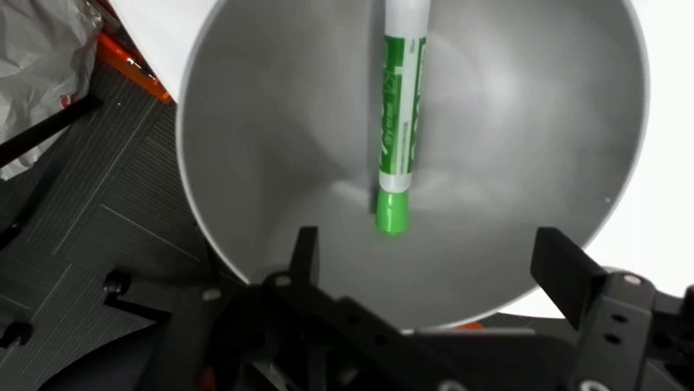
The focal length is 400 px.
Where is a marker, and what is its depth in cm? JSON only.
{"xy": [400, 116], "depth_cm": 18.3}
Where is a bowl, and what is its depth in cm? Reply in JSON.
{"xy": [520, 163], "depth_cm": 19.8}
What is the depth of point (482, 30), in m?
0.175
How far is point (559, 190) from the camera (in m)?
0.182
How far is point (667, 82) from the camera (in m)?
0.212
